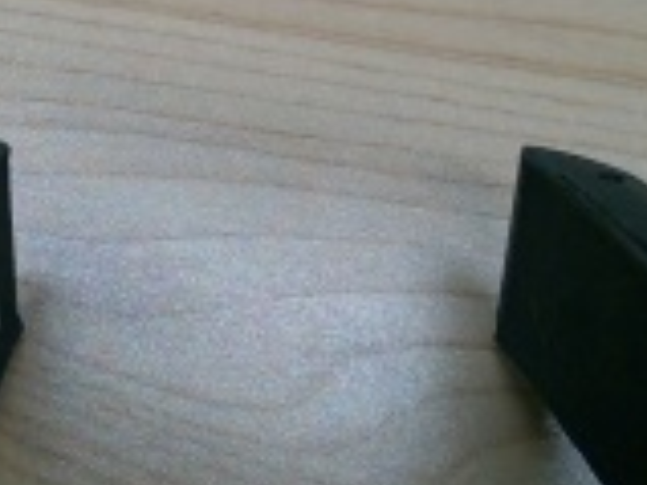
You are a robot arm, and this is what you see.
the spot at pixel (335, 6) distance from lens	0.131 metres.
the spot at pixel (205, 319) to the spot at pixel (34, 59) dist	0.046 metres.
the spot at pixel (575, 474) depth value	0.107 metres.
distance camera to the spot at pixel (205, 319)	0.108 metres.
